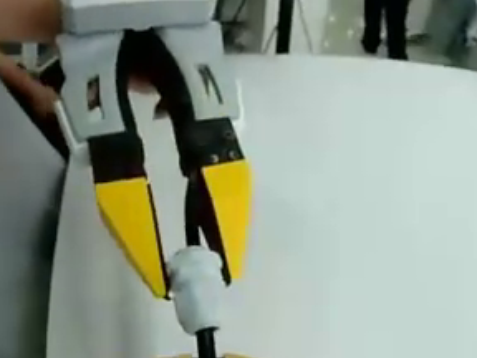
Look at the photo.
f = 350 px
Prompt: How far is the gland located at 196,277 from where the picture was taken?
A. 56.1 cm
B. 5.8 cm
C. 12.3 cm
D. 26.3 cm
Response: C. 12.3 cm

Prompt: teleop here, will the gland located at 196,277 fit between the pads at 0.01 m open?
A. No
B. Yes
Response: A. No

